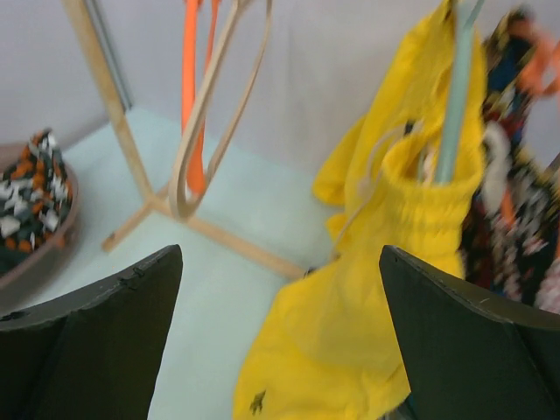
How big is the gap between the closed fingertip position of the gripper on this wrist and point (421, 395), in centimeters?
7.4

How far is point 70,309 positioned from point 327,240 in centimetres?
64.9

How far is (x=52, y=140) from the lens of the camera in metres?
0.675

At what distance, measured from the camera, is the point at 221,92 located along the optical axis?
0.795m

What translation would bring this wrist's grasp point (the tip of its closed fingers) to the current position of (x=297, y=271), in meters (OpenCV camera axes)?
(0.025, 0.092, 0.477)

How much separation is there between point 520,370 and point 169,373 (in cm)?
57.7

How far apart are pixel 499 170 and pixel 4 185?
0.859 metres

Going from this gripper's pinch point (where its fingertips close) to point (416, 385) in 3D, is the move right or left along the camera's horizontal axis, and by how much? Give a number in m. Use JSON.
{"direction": "right", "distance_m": 0.045}

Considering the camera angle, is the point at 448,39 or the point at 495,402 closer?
the point at 495,402

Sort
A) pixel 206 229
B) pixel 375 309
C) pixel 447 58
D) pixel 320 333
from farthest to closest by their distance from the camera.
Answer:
pixel 206 229 → pixel 320 333 → pixel 447 58 → pixel 375 309

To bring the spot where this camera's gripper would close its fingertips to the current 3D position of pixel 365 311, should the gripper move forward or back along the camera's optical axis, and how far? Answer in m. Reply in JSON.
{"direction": "forward", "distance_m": 0.145}

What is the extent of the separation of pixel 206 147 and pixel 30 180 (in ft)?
1.280

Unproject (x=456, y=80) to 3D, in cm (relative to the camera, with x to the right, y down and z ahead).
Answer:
(11.7, -8.9, 23.0)

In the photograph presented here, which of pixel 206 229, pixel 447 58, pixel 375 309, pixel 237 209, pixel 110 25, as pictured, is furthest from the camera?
pixel 110 25

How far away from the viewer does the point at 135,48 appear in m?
0.848

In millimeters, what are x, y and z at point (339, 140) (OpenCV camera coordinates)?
(116, -152, 724)

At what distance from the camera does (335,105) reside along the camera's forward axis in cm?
66.8

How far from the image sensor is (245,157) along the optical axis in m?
0.873

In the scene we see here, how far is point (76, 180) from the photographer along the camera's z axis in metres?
0.671

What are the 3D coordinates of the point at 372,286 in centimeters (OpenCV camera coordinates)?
(7.5, 6.3, 29.0)

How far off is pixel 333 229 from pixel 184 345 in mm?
360

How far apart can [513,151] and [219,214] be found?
22.85 inches

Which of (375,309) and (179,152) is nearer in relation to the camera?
(179,152)

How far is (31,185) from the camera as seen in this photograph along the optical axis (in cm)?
70.5

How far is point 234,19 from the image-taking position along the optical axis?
0.310 metres

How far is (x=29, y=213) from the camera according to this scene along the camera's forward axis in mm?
608

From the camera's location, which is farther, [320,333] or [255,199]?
[255,199]
